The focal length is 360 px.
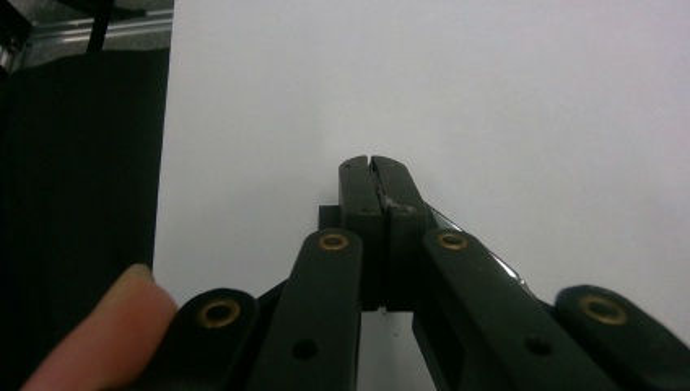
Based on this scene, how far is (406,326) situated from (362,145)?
2.40 inches

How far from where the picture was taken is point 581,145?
0.390 ft

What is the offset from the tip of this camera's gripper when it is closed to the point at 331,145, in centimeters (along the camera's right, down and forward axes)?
(-1.3, -2.4, 1.1)

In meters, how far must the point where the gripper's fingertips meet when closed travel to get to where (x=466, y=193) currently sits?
0.031

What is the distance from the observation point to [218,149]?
125mm

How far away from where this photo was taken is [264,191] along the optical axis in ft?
0.386

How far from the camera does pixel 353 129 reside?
0.125 metres

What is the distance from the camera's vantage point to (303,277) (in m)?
0.064

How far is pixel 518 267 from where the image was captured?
0.104m

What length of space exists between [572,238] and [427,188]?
4.6cm

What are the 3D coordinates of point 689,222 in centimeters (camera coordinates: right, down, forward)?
(10.5, 0.8, 10.8)

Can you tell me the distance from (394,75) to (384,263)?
8.0cm

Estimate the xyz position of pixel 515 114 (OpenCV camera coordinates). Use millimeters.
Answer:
(60, -28, 125)

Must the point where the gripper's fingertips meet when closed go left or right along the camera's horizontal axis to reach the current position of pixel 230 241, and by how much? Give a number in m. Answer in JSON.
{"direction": "left", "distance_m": 0.045}

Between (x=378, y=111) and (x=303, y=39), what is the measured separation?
4.6 cm

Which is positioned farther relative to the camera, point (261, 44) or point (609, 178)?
point (261, 44)

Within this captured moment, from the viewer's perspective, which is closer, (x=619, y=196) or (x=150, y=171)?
(x=619, y=196)

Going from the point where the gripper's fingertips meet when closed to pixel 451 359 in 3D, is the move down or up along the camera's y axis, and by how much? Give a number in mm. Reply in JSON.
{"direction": "down", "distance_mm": 23}

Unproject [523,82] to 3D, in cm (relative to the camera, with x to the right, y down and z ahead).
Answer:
(6.6, -4.2, 13.0)

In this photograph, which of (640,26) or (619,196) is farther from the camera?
(640,26)

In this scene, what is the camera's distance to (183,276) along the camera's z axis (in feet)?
0.359

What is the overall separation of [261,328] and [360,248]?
24 mm

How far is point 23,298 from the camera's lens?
0.122 m

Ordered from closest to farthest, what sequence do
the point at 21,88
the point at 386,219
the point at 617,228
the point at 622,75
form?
the point at 386,219 → the point at 617,228 → the point at 622,75 → the point at 21,88

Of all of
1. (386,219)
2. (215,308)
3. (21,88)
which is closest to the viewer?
(215,308)

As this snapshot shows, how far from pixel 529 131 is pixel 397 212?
0.073 metres

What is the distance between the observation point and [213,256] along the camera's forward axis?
11.1cm
